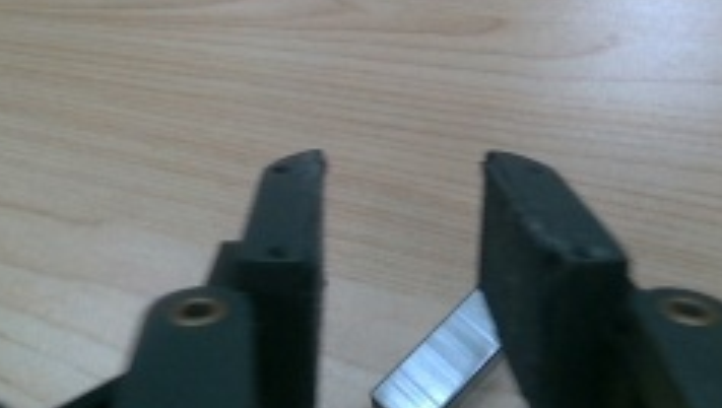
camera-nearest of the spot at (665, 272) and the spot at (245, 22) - the spot at (665, 272)
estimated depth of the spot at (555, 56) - 188 millimeters
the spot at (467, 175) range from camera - 168 millimeters
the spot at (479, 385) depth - 138 millimeters
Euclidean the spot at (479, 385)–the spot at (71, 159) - 125 millimeters
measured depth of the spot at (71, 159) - 184 millimeters
